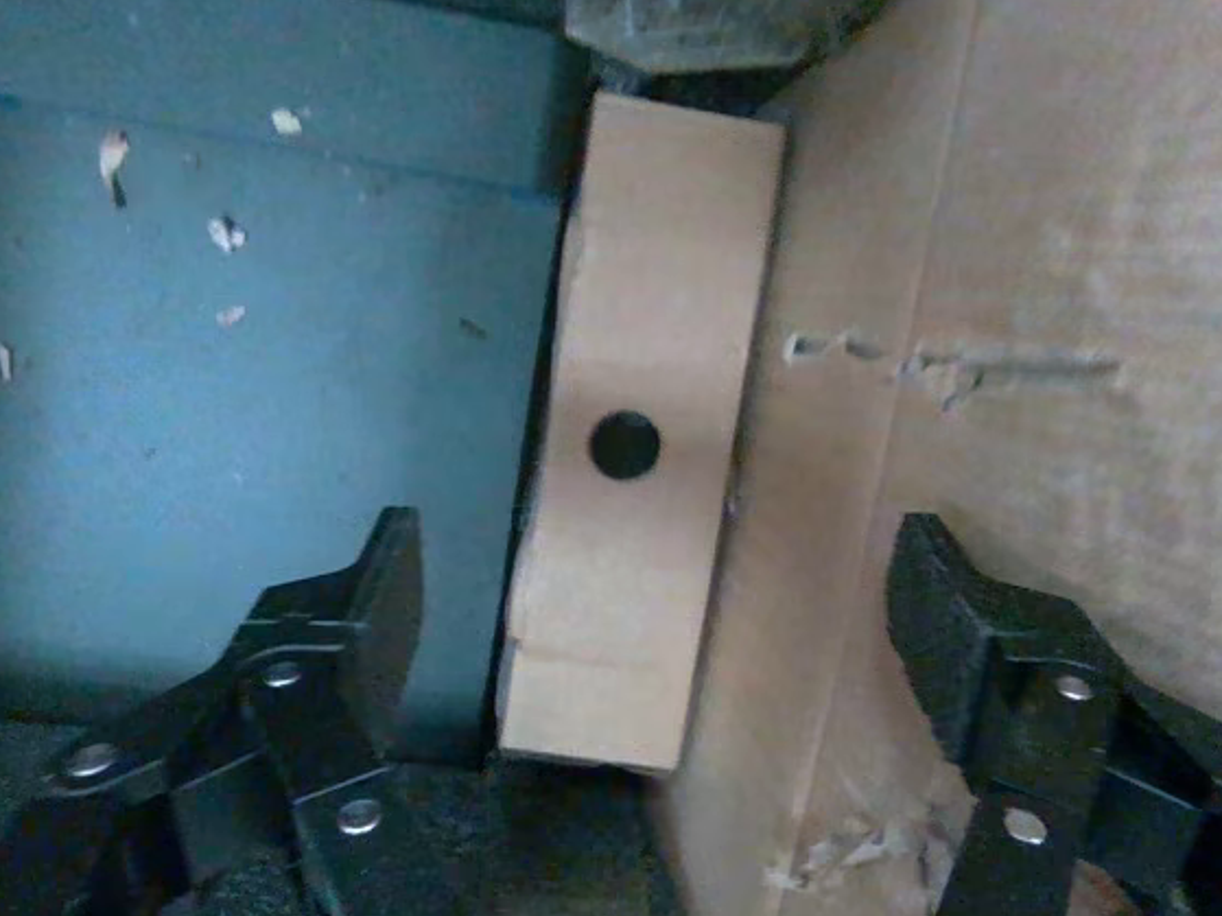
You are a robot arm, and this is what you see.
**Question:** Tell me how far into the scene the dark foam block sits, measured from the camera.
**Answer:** 27.8 cm

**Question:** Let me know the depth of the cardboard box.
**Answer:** 24.9 cm

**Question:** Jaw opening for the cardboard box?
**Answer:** 4.9 cm

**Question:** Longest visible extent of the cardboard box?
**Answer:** 17.1 cm

